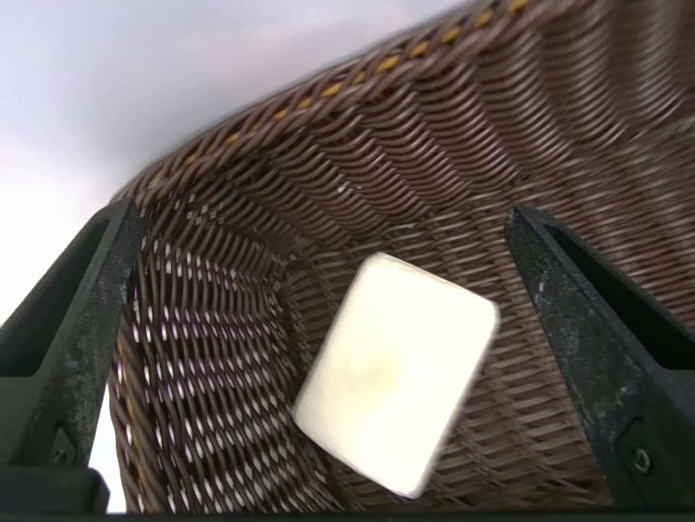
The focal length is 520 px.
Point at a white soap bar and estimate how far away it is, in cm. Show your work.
Location: (397, 364)
Edges: (350, 465), (437, 277)
Span in the image = sqrt((437 - 350)^2 + (465 - 277)^2) = 207 px
Physical span ≈ 8.5 cm
Distance = focal length * physical span / span in the image = 520 * 8.5 / 207 = 21.4 cm
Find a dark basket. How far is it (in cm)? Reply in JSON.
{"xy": [583, 99], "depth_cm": 19.7}
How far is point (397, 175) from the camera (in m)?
0.23
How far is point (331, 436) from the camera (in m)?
0.22
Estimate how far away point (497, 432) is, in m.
0.22
